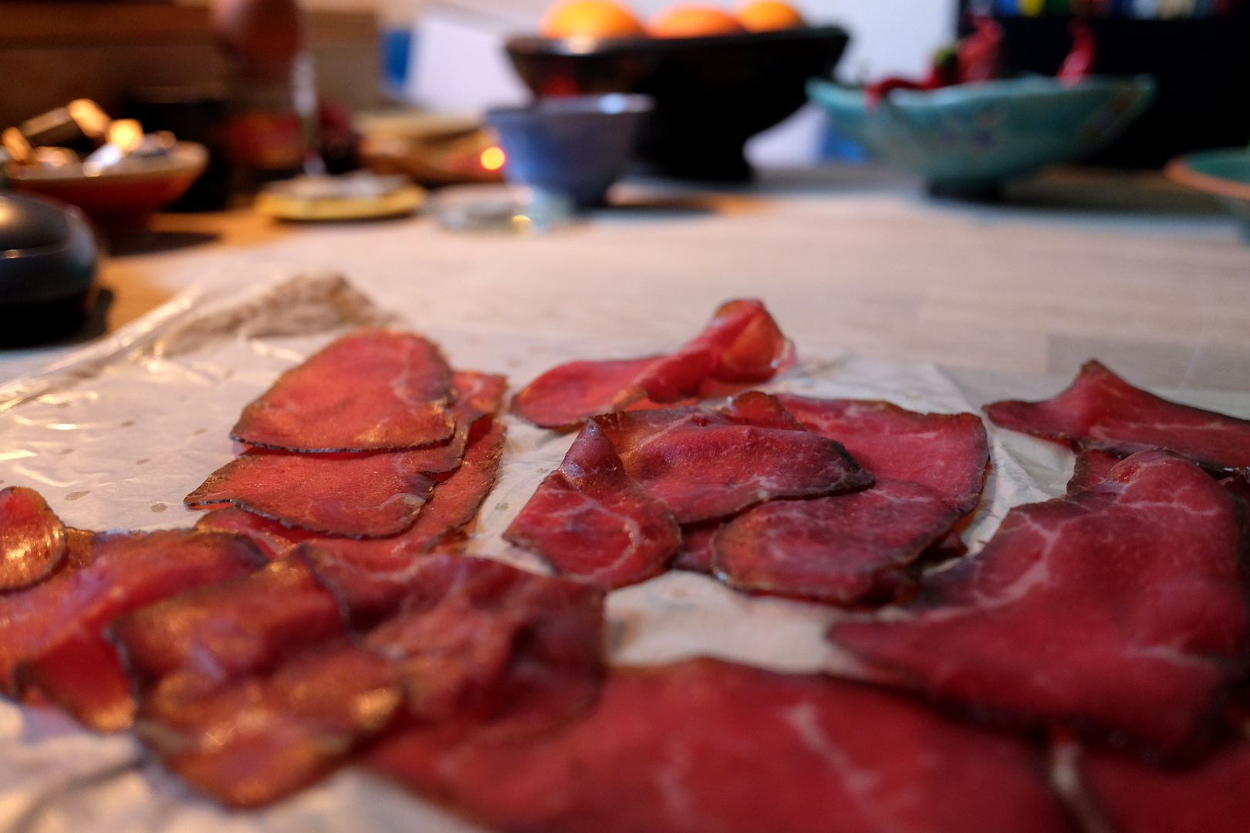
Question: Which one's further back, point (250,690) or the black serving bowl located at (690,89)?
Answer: black serving bowl located at (690,89)

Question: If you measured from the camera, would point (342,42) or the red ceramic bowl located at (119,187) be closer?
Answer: red ceramic bowl located at (119,187)

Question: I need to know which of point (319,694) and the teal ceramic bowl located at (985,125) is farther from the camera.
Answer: teal ceramic bowl located at (985,125)

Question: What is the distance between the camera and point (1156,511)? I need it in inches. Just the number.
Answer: 13.1

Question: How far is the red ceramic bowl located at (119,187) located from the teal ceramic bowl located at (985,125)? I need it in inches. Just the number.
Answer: 20.0

